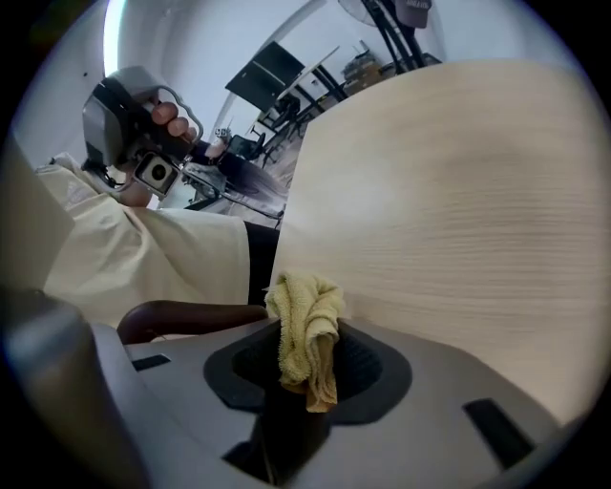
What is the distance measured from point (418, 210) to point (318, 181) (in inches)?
7.73

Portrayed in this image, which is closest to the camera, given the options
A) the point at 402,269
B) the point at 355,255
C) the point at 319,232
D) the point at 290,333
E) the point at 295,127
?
the point at 290,333

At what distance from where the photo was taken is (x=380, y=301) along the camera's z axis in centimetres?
14.6

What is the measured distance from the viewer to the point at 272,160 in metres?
2.718

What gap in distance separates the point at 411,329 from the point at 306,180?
0.323 m

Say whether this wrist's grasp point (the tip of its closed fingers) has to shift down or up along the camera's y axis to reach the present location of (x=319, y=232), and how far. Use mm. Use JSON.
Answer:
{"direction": "up", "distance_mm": 74}

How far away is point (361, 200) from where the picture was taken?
0.199 m

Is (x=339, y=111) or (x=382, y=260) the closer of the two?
(x=382, y=260)

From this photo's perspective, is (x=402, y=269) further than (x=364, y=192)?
No

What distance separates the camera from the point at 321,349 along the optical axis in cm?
8.3

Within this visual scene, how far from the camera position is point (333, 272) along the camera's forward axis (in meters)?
0.201

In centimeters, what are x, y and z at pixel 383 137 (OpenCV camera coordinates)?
(12.9, -18.1, 19.3)

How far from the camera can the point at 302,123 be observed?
238.7 centimetres

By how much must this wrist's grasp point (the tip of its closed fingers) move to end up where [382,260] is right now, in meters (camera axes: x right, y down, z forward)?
(0.096, -0.035, 0.051)

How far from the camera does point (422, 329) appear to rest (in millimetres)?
107

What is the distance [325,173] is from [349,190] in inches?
3.38

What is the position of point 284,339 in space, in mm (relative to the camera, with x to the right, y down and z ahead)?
(-15, 63, 86)

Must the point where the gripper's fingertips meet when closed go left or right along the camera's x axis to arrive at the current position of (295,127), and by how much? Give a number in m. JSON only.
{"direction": "left", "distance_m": 0.216}

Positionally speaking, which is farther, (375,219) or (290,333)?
(375,219)

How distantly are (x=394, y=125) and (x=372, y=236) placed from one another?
203 millimetres

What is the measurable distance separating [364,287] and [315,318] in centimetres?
9.7

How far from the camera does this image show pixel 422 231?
13.3 centimetres

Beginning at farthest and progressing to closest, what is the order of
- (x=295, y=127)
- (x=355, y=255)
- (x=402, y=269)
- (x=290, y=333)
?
(x=295, y=127), (x=355, y=255), (x=402, y=269), (x=290, y=333)

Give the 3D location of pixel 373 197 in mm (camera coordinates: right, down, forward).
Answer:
(93, -66, 185)

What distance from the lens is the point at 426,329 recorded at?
0.342ft

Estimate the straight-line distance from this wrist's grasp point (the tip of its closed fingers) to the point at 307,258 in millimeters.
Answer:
142

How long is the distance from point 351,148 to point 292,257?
238 mm
